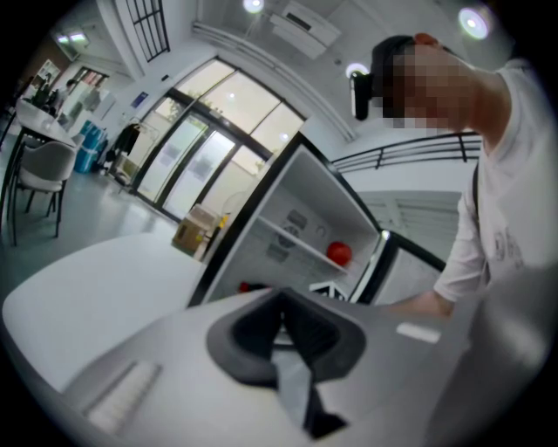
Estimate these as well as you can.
Is the point at (222, 159) nearer to the camera than the point at (279, 271), or the other way round? Reply in plain English.
Answer:
Comparing the point at (279, 271) and the point at (222, 159), the smaller distance from the camera belongs to the point at (279, 271).
In this photo, does the point at (178, 271) lie less than 26 cm from the point the shot was taken from?
Answer:
No
How far does the camera sit from the point at (341, 183) in cm? Reply in plain English.
Answer:
In this image, the depth of the point at (341, 183) is roughly 27.9 cm.
Tell me: the point at (289, 207) or the point at (163, 187), which is nearer the camera? Reply in plain English.
Answer:
For the point at (289, 207) versus the point at (163, 187), closer to the camera is the point at (289, 207).
Guess how far the point at (248, 116) is from the lens. I need it in cm. Reply in plain English.
Answer:
As far as I can tell, the point at (248, 116) is 280.0 cm from the camera.
Report the point-to-point distance between the point at (178, 271) and the point at (248, 116). I need it in cm. Reply in plain English.
Answer:
The 3D distance between the point at (178, 271) and the point at (248, 116) comes to 381.6 cm.
Roughly how far is the point at (279, 271) from the point at (163, 187) in the actual scene in cm? Reply in plain English.
Answer:
distance from the point at (279, 271) to the point at (163, 187) is roughly 336.3 cm
